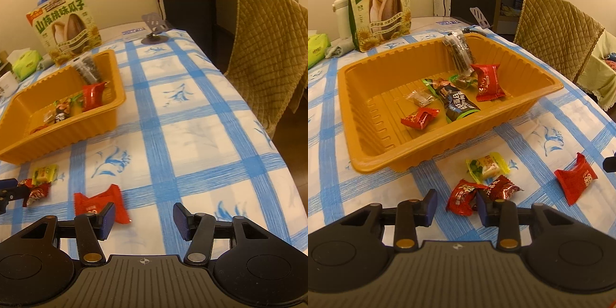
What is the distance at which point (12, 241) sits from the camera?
50 millimetres

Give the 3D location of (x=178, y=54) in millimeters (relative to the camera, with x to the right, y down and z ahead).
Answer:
(65, -249, 390)

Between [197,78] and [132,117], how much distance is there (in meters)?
0.15

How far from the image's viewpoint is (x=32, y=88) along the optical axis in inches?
12.75

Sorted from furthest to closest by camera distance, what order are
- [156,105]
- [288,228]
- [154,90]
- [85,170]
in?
[154,90], [156,105], [85,170], [288,228]

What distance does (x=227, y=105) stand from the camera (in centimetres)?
26.9

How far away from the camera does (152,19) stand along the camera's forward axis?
16.34 inches

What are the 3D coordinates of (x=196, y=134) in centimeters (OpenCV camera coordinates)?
(6.0, -2.8, 24.5)

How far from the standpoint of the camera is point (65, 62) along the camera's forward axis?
0.51 metres

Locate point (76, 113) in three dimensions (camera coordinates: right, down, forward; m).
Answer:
(-0.148, -0.082, 0.316)

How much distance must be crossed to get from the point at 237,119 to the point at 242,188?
113 millimetres

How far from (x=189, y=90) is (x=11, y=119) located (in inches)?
14.89

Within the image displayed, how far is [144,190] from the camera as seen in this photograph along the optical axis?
210mm

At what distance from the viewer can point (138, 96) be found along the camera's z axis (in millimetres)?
315

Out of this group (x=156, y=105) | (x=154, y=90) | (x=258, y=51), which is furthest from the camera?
(x=258, y=51)

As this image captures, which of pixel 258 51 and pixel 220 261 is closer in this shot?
pixel 220 261

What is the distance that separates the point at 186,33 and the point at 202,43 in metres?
0.46

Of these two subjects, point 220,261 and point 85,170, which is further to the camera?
point 85,170

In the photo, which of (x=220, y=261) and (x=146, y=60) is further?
(x=146, y=60)

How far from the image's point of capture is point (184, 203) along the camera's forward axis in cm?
19.4

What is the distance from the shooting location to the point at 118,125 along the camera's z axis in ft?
0.91

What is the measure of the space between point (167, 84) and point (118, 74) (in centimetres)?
10.9

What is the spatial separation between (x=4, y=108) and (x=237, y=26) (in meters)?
1.03
